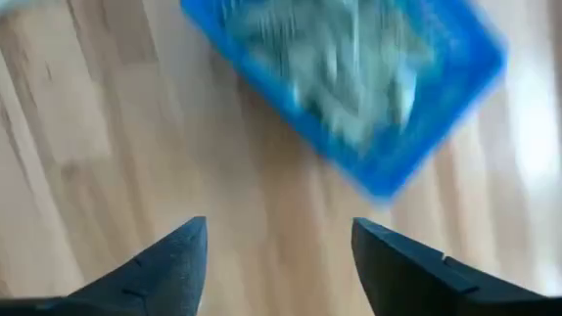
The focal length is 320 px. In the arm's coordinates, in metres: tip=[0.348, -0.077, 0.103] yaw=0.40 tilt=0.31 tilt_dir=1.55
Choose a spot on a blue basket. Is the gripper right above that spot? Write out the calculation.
Blue basket: at (443, 18)
Spot straight below the gripper: (248, 189)
Offset right in the picture ~ 0.103 m
Offset up in the picture ~ 0.100 m
Picture right, in the arm's axes = (cos(yaw), sin(yaw)) = (cos(0.40), sin(0.40)) = (0.921, 0.389)
Picture up, in the arm's axes = (-sin(yaw), cos(yaw)) = (-0.389, 0.921)
Move = offset right * picture right + offset up * picture up = 0.103 * (0.921, 0.389) + 0.100 * (-0.389, 0.921) = (0.056, 0.132) m
Goal = tip + move = (0.348, -0.077) + (0.056, 0.132) = (0.404, 0.055) m
Distance to move = sqrt(0.056**2 + 0.132**2) = 0.143 m
Lined up (within 0.02 m)? 0.143 >= 0.02, so no
